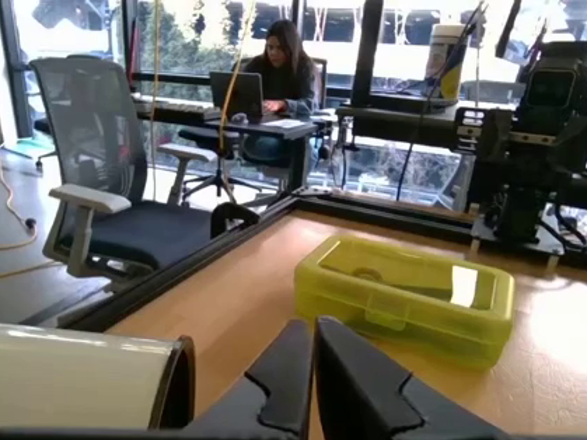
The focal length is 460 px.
[request] Work out how far the box near (425, 300) is from the camera's viewpoint.
a. 16.6 inches b. 8.9 inches c. 58.4 inches d. 31.2 inches
[reply] a
[request] How far does the box near (425, 300) extend at its longest?
a. 8.1 inches b. 4.1 inches
[reply] a
